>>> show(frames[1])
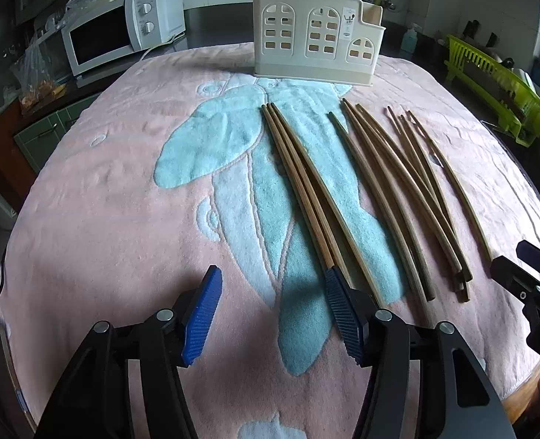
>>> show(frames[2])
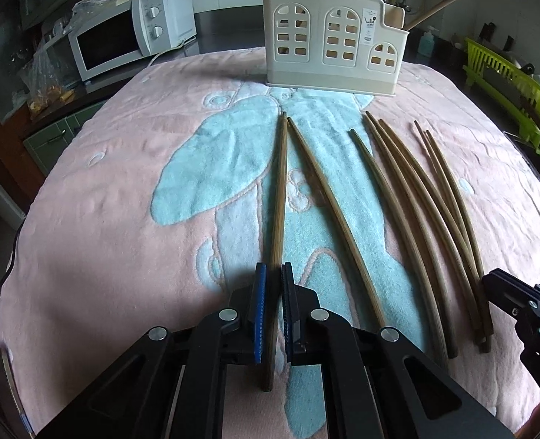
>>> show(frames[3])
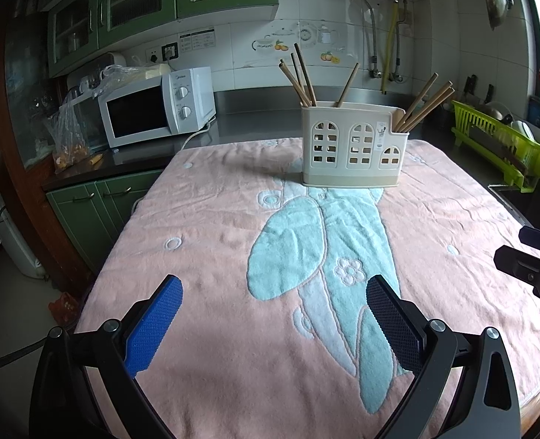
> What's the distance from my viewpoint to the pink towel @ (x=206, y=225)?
332 millimeters from the camera.
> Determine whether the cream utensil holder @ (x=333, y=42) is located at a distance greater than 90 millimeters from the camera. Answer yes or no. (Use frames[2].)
Yes.
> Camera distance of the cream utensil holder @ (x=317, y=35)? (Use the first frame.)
I'd say 237 millimeters.
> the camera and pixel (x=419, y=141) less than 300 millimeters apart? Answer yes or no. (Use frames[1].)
Yes.
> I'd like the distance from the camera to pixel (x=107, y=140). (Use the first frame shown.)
Looks like 212 millimeters.
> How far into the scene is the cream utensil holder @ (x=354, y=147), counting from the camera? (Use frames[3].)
Looks like 349 millimeters.
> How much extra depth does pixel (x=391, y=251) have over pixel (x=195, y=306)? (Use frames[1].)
It's 64 millimeters farther away.
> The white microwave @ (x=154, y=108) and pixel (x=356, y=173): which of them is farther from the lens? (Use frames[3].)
I'd go with the white microwave @ (x=154, y=108).
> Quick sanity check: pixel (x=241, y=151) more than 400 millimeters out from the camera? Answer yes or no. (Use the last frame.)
Yes.
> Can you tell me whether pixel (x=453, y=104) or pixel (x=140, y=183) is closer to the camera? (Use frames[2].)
It's pixel (x=140, y=183).
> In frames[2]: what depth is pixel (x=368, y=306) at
117 millimeters or so.
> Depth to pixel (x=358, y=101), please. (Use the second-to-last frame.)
That's 250 millimeters.
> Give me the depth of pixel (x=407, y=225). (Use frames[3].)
That's 304 millimeters.
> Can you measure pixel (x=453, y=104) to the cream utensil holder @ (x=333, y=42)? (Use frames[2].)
Roughly 268 millimeters.
